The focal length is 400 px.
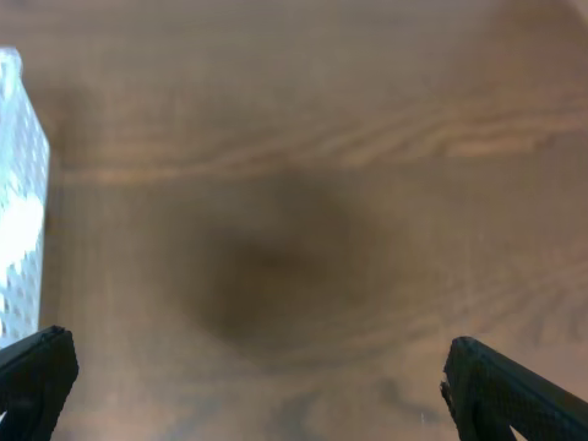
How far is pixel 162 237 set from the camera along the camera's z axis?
31.2 centimetres

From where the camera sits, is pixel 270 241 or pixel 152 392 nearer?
pixel 152 392

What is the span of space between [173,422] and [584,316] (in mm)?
331

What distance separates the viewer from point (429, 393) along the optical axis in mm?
293

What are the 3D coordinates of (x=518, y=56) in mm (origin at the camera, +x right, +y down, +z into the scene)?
(261, -191, 486)

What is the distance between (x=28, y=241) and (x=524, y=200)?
422mm

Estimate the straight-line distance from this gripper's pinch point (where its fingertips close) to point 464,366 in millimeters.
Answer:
50

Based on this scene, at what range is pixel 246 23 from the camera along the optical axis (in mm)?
442

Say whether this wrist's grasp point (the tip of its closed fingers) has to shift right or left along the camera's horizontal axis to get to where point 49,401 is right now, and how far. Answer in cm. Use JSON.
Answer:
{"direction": "left", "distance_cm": 4.8}

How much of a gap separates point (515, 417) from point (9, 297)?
25.7cm

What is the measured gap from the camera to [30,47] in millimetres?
377

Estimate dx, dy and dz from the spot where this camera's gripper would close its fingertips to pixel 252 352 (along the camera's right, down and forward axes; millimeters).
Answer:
(-21, 60, 190)

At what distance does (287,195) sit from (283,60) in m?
0.17

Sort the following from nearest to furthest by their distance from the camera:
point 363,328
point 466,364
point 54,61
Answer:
point 466,364
point 363,328
point 54,61

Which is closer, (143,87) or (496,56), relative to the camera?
(143,87)

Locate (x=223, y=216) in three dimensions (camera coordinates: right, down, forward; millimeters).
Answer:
(-59, -4, 329)

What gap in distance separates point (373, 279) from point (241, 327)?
112mm

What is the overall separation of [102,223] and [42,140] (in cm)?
9.0

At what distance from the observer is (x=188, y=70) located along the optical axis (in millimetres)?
396

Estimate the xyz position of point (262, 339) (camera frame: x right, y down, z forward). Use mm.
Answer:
(-23, 87, 289)

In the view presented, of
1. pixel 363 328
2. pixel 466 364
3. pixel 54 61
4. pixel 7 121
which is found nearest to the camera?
pixel 466 364

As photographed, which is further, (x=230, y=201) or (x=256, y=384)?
(x=230, y=201)

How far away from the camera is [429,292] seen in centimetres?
33.0

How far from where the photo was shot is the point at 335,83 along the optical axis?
42.0 centimetres

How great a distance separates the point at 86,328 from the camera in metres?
0.27

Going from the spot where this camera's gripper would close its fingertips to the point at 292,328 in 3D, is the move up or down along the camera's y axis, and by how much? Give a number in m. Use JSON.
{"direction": "down", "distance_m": 0.046}

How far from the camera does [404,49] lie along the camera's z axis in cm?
46.1
